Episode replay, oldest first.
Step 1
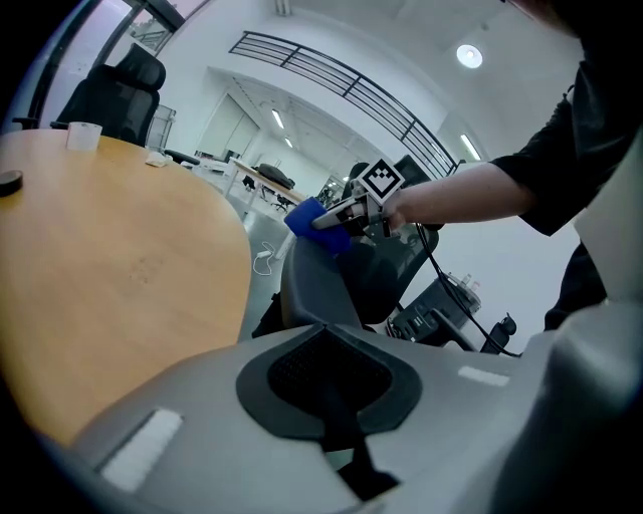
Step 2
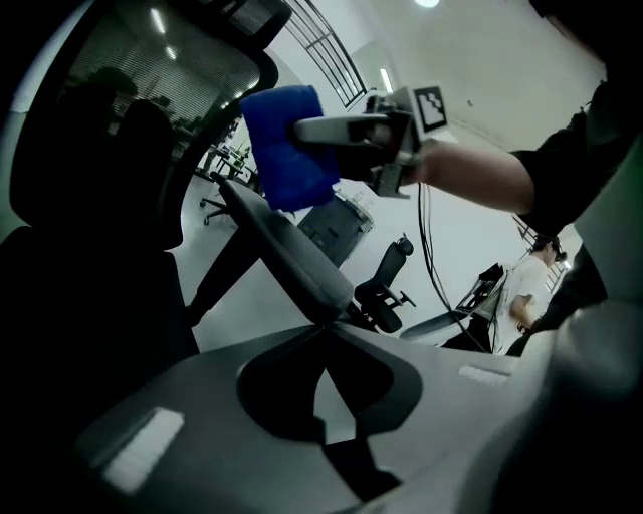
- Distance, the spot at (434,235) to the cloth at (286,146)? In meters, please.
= 2.04
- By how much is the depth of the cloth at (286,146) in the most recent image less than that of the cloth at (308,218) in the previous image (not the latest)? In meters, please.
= 0.17
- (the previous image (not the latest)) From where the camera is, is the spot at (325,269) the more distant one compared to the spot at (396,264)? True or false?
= false
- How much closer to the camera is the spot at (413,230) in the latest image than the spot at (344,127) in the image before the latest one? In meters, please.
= 0.79
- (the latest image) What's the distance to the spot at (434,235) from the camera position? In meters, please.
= 1.62
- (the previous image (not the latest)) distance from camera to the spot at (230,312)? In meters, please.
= 0.15
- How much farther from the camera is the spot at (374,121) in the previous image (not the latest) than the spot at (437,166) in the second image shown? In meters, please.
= 2.24
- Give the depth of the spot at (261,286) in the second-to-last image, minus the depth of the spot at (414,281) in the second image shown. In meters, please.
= -0.37
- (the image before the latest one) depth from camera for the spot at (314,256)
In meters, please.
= 0.23
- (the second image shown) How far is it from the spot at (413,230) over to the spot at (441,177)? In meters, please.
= 1.85
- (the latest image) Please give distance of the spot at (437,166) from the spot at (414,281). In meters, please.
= 1.85
